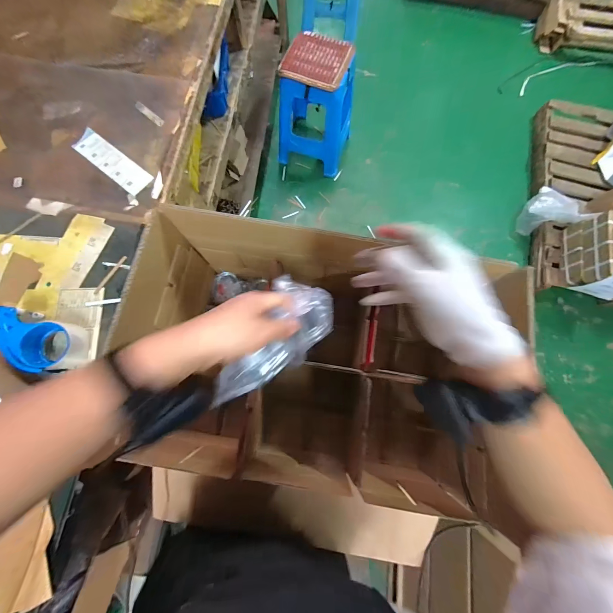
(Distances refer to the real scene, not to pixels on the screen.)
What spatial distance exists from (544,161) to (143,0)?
1.913m

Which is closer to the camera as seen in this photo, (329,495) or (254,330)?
(254,330)

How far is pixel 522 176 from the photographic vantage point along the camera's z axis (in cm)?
129.3

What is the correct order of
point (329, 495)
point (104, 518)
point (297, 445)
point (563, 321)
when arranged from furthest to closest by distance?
point (563, 321)
point (104, 518)
point (297, 445)
point (329, 495)

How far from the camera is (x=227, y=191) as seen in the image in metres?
1.268

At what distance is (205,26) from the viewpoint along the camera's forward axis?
2.432ft

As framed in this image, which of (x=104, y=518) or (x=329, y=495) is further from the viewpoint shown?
(x=104, y=518)

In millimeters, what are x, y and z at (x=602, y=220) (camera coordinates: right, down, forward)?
(1249, -363, 1123)

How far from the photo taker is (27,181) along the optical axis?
603mm

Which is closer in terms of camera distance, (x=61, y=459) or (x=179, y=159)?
(x=61, y=459)

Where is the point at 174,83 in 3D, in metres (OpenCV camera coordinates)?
(-0.333, -0.564, 0.674)

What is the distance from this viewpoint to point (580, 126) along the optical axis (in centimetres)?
152.3

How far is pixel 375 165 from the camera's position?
1.711 metres

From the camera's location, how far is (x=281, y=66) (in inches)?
45.32

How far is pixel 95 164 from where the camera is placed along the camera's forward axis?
60.8 cm

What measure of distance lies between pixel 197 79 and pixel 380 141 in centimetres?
128.5

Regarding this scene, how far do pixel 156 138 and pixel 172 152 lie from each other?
5.9cm

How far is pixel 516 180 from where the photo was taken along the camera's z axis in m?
1.297

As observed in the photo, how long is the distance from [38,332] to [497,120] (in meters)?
1.868

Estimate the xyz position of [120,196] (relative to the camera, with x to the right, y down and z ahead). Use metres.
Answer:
(-0.407, -0.242, 0.583)

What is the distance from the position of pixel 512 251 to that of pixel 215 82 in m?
1.516

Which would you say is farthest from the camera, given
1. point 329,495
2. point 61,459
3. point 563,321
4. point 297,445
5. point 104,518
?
point 563,321

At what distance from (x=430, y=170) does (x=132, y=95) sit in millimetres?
1497
